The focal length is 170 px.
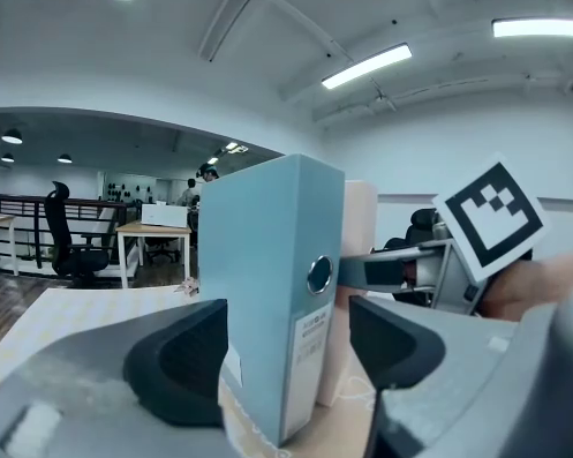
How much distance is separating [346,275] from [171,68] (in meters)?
3.196

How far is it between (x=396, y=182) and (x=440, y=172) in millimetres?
744

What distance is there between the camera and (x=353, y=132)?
3068 mm

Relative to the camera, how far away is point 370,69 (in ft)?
4.750

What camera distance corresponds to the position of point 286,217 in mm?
102

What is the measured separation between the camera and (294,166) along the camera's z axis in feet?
0.314

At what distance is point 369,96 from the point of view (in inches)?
93.03

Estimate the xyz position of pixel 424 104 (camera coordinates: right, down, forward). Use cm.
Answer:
(229.3, -199.2, 198.0)

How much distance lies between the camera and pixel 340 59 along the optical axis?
1.782 meters

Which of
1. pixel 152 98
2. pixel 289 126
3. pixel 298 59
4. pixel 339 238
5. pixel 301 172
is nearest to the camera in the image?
pixel 301 172

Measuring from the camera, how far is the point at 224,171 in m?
5.816

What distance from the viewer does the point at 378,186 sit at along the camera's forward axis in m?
2.827

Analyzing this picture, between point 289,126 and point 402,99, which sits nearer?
point 402,99

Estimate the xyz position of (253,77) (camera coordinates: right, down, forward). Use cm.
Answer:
(-59.3, -263.8, 238.2)

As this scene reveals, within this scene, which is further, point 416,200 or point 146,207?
point 416,200

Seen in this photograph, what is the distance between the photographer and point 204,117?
208.9cm

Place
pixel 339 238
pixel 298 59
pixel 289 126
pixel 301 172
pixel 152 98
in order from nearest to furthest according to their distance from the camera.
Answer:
pixel 301 172 → pixel 339 238 → pixel 152 98 → pixel 298 59 → pixel 289 126

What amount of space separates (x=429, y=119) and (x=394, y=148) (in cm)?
76.1

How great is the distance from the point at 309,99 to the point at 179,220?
321.0cm

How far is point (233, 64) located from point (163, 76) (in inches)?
46.08

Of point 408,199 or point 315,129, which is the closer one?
point 408,199

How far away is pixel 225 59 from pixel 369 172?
10.456 feet

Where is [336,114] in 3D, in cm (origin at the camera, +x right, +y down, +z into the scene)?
(99.0, -224.2, 294.5)
